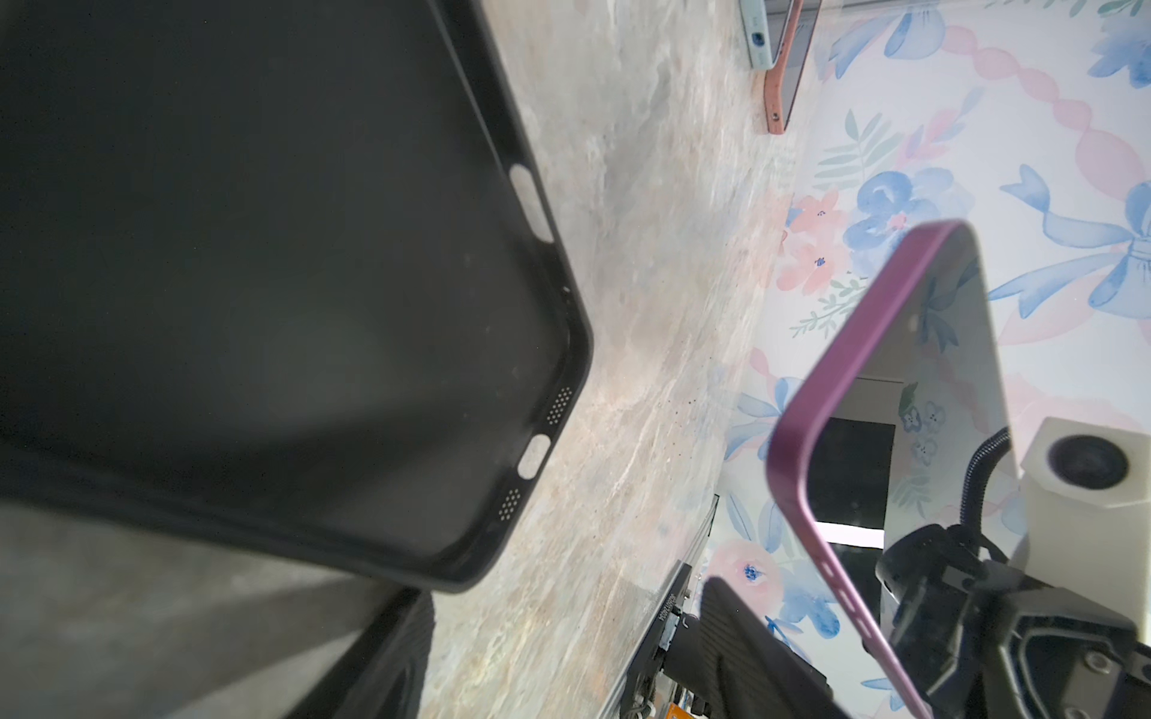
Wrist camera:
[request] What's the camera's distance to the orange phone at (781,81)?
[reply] 10.2 inches
